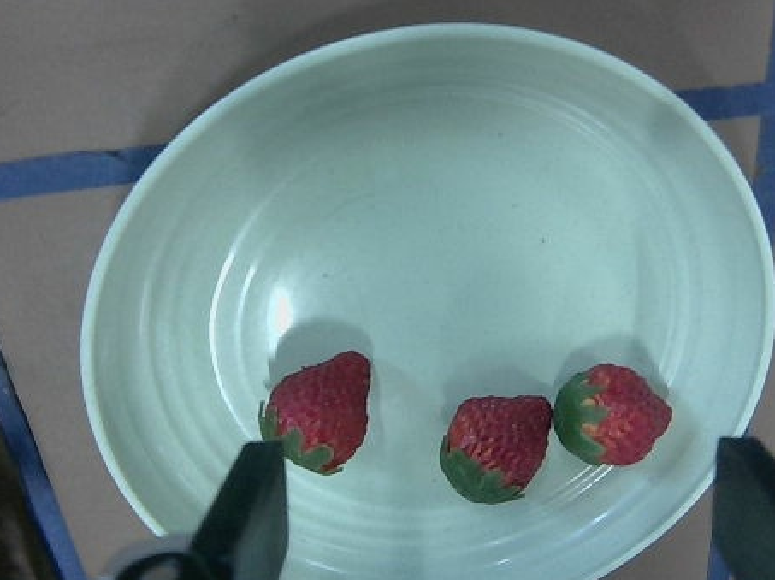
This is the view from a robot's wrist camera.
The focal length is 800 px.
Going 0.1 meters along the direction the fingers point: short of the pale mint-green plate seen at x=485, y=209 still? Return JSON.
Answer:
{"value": false}
